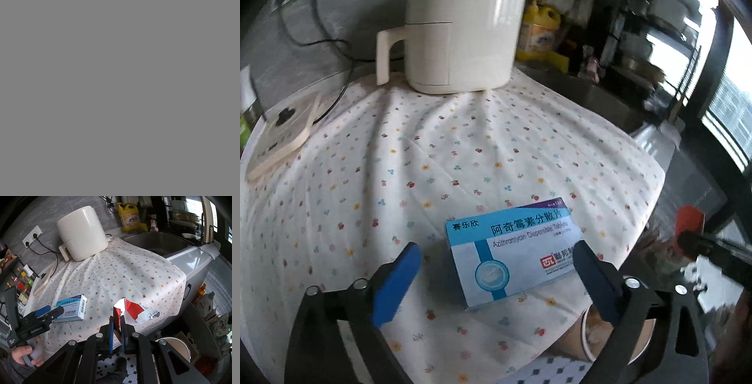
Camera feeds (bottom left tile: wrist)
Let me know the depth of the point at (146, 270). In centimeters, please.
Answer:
22.7
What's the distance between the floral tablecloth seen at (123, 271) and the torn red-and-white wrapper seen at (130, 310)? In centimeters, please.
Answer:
16.5
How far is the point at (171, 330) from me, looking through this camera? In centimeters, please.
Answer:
81.9
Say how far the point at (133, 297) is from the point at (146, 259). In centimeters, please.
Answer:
14.0
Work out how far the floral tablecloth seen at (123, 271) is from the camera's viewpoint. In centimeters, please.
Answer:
26.1
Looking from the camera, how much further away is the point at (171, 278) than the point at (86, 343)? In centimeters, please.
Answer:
13.0
